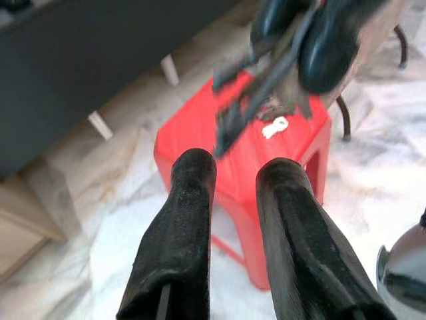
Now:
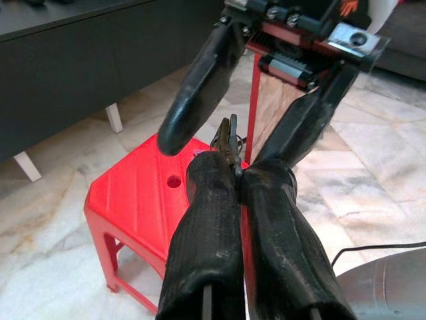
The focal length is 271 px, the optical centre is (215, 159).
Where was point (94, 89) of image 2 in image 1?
[148, 42]
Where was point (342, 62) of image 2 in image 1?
moved
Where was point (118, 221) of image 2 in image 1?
hidden
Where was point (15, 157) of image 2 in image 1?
[89, 117]
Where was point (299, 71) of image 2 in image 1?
moved
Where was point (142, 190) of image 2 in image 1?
[206, 134]
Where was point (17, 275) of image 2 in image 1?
[107, 219]
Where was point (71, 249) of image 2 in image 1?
[146, 197]
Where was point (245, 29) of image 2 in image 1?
out of view
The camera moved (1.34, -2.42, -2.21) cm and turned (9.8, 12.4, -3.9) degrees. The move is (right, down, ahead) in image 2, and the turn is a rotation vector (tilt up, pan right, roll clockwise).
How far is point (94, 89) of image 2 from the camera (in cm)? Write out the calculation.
Match in image 1: (148, 42)
Lens distortion: small
Corrected for the turn = (148, 42) rotated by (-9.8, -12.4, 3.9) degrees = (94, 81)
Disparity in y = 81 - 89 = -8 px, too small to triangulate
Depth by eye ~ 97.0 cm
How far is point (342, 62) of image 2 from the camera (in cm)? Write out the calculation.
Match in image 1: it moved, so can't triangulate
Depth by eye ~ 12.2 cm
